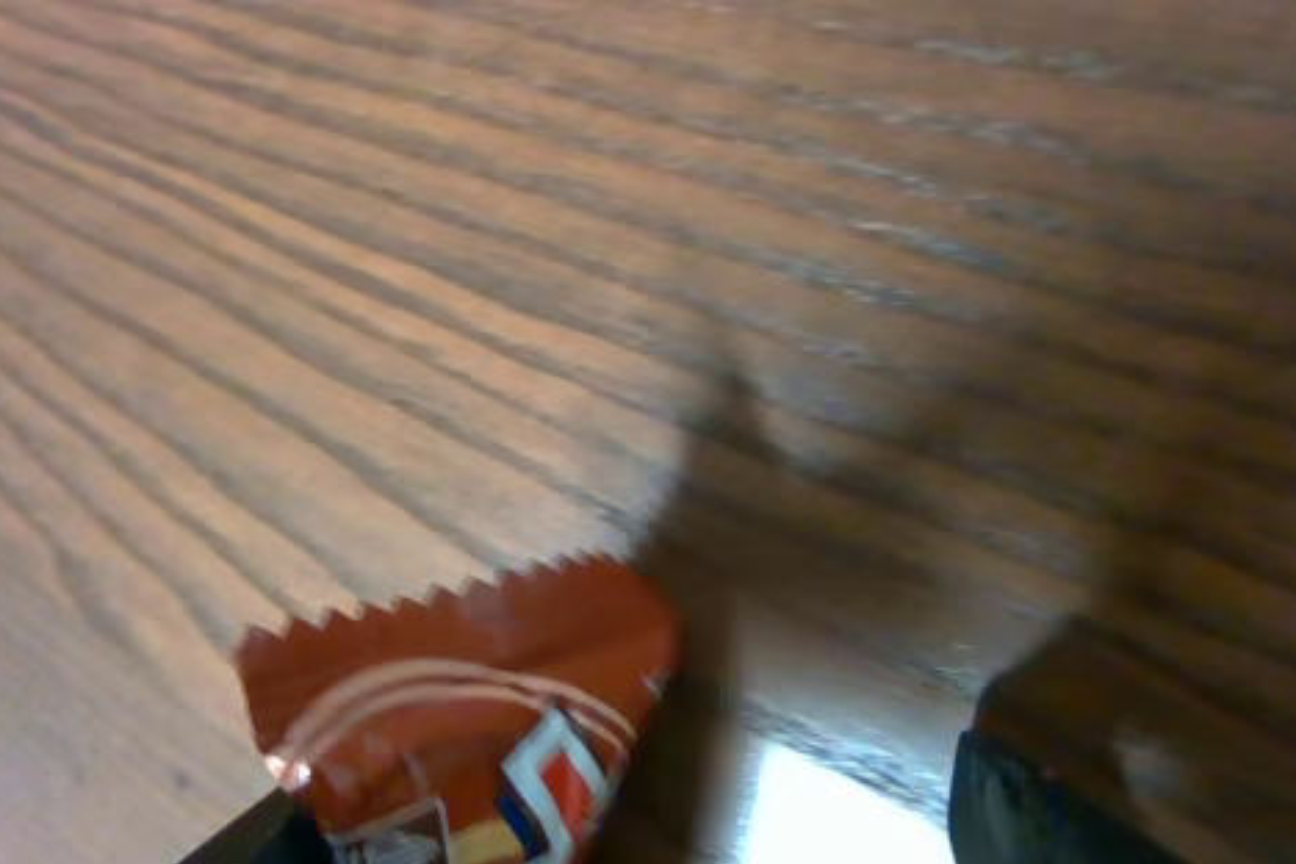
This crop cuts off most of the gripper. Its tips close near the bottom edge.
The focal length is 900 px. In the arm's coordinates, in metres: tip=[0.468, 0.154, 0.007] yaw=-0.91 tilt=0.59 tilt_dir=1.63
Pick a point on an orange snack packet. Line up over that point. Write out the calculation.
Orange snack packet: pixel (447, 707)
Spot straight below the gripper: (716, 759)
Offset right in the image ≈ -0.013 m
Offset up in the image ≈ 0.015 m
Image right, in the arm's axes = (cos(yaw), sin(yaw)) = (cos(-0.91), sin(-0.91)) = (0.614, -0.790)
Image up, in the arm's axes = (-sin(yaw), cos(yaw)) = (0.790, 0.614)
Move = offset right × image right + offset up × image up = -0.013 × (0.614, -0.790) + 0.015 × (0.790, 0.614) = (0.004, 0.019) m
Target = tip + move = (0.468, 0.154) + (0.004, 0.019) = (0.472, 0.173) m
Length of the move = √(0.004² + 0.019²) = 0.019 m
Lined up before the move (within 0.02 m)? 0.019 < 0.02, so yes
